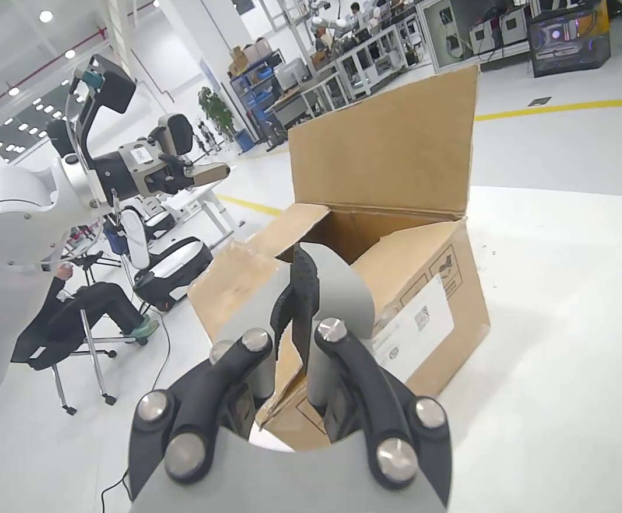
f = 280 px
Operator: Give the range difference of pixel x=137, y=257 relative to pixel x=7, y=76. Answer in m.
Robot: -2.44
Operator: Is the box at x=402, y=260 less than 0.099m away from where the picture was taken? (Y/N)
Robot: N
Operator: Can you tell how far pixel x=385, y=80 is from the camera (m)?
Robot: 4.78
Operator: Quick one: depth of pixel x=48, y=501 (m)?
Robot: 1.22
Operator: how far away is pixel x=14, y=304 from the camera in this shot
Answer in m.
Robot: 0.31
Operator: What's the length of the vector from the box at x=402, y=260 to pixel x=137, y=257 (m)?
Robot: 2.44
